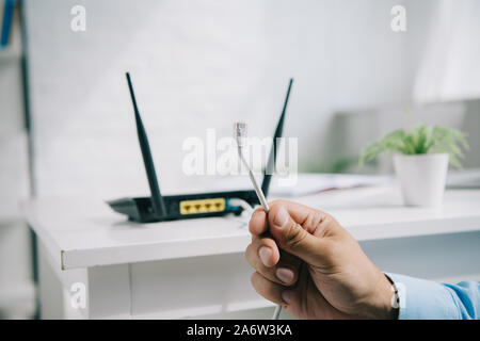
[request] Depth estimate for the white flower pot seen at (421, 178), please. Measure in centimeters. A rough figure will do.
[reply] 85cm.
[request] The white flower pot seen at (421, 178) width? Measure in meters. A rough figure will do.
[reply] 0.07m.
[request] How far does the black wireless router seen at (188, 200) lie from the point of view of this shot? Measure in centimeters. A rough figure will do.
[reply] 76cm.
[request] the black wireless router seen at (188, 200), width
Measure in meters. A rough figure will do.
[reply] 0.19m.
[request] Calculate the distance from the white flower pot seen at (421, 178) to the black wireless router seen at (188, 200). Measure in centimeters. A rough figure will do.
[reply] 33cm.
